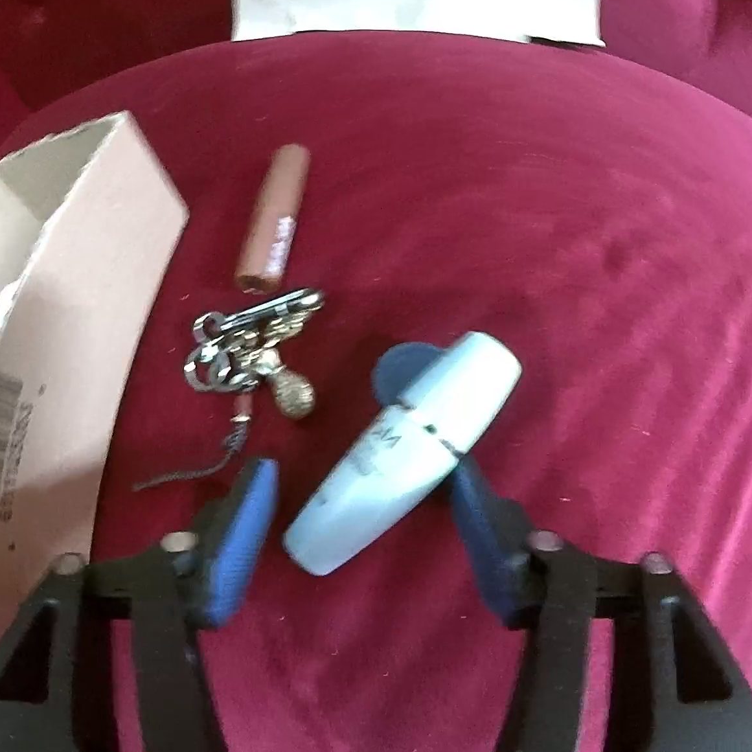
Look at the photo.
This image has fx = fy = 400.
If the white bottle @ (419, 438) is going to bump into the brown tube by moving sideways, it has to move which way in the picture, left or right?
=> left
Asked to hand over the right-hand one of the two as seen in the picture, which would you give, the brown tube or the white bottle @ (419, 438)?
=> the white bottle
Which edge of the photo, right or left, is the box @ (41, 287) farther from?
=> right
